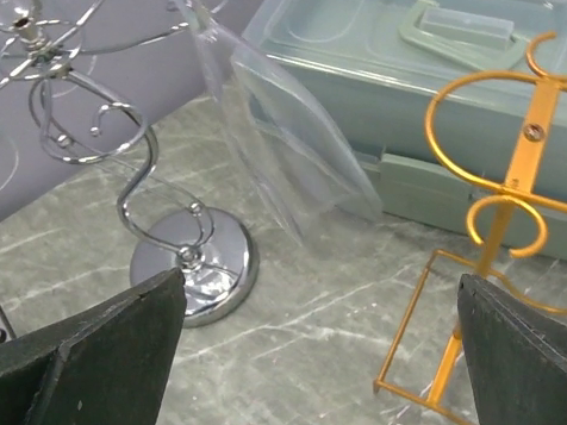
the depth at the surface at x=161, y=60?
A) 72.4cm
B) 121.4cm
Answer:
A
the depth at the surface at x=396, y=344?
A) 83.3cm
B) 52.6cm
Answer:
B
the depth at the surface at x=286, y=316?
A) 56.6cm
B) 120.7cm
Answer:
A
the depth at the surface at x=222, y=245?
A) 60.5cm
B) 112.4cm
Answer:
A
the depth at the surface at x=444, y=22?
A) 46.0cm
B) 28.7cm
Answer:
A
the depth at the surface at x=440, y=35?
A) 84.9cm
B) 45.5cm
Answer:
B
